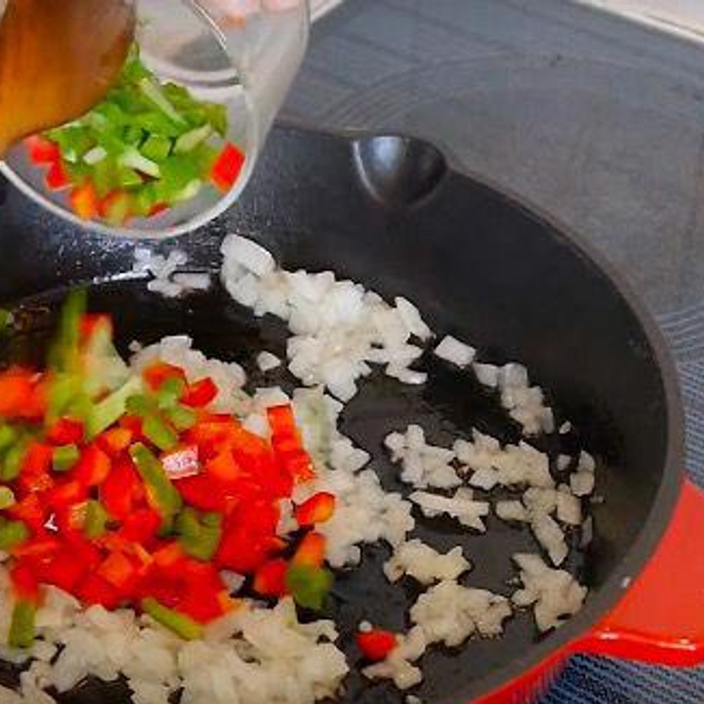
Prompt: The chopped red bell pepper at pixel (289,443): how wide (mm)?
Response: 9 millimeters

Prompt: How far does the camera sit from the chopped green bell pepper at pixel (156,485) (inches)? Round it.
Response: 27 inches

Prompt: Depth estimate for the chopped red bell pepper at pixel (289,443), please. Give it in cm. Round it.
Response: 71 centimeters

